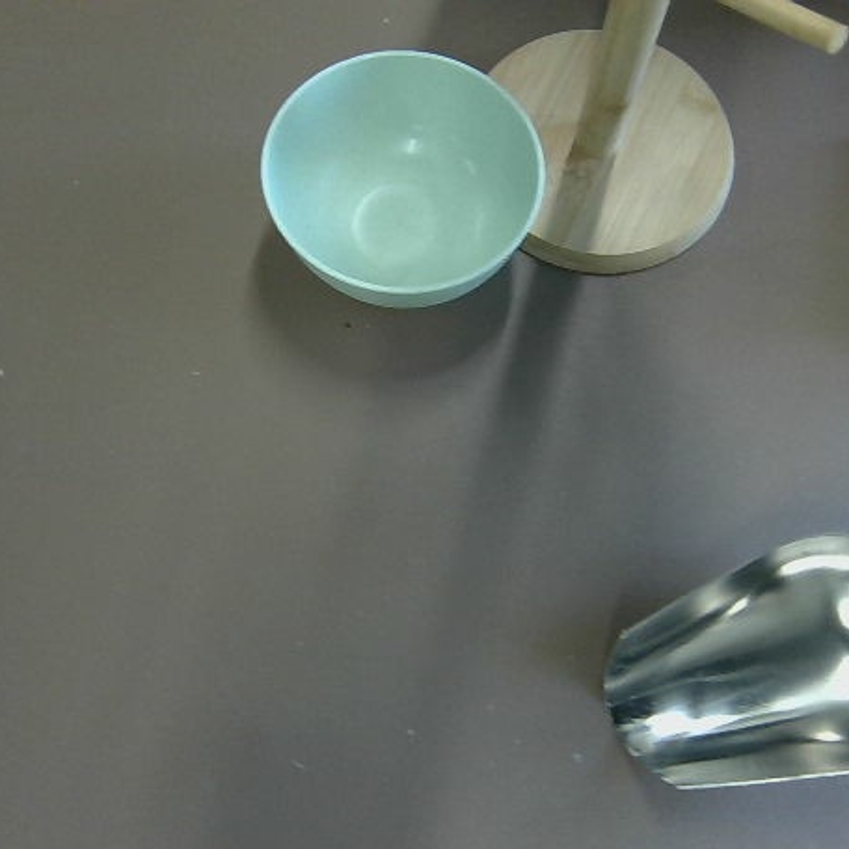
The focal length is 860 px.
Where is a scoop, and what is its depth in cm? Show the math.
Position in the image: (816, 661)
Endpoints: (809, 539), (834, 774)
Apparent size = sqrt((834 - 809)^2 + (774 - 539)^2) = 236 px
Physical size: about 9.9 cm
Distance = focal length * physical size / apparent size = 860 * 9.9 / 236 = 36.1 cm
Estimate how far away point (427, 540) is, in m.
0.41
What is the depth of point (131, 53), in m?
0.49
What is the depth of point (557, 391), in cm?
43.6
